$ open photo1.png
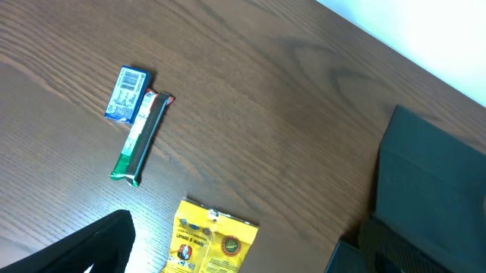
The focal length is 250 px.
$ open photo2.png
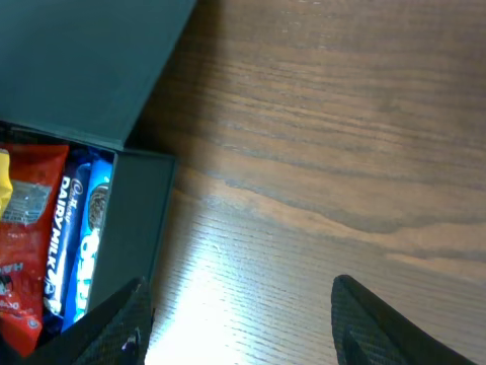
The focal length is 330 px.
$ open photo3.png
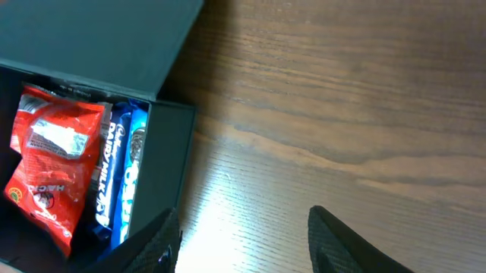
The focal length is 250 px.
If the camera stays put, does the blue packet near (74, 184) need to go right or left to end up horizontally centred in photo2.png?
right
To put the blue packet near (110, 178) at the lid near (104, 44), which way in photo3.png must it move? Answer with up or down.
up
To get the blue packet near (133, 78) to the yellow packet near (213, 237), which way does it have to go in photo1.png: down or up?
down
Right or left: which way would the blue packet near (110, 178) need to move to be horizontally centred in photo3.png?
right
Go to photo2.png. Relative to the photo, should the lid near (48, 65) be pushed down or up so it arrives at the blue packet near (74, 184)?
down
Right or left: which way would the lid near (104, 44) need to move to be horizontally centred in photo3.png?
right
